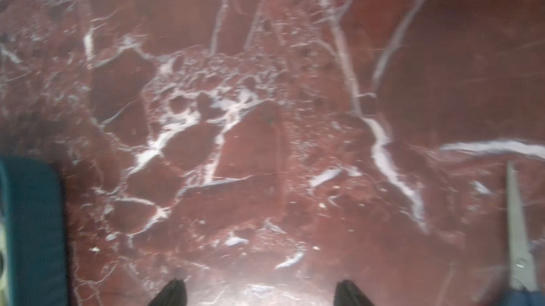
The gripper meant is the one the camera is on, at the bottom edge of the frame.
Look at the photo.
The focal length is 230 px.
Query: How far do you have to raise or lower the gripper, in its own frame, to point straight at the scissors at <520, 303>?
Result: 8.9cm down
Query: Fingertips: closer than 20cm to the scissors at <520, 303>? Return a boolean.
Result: false
